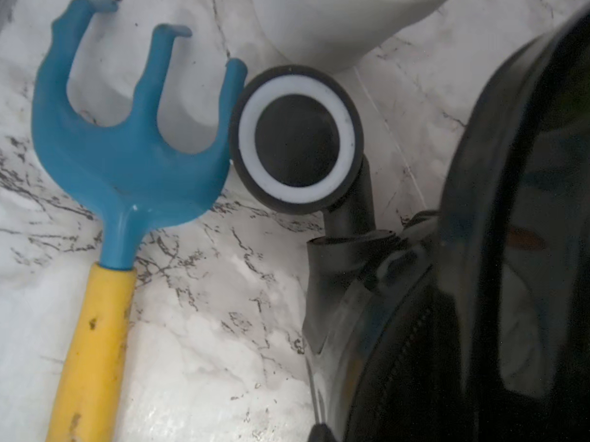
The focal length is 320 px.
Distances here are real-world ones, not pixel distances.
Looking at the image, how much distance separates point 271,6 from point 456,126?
125 millimetres

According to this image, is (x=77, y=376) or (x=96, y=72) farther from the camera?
(x=96, y=72)

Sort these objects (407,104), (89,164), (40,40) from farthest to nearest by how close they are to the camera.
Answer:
(407,104) > (40,40) > (89,164)

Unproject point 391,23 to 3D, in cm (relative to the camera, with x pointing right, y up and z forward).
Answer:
(3.4, 6.3, 11.5)

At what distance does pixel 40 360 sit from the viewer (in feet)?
0.539

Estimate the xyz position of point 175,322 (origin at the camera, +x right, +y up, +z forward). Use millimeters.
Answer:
(-61, -50, 174)

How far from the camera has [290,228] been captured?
18.2cm

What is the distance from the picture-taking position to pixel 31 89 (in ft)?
0.541

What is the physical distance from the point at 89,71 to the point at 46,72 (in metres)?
0.024

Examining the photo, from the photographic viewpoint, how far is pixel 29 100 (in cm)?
16.5

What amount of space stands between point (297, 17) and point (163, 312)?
0.142 m

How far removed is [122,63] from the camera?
0.556ft

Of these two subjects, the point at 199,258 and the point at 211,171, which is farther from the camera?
the point at 199,258

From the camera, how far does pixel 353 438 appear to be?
67mm

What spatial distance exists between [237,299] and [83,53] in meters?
0.128

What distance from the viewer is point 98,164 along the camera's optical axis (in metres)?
0.145

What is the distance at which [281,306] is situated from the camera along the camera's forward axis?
18.2 cm
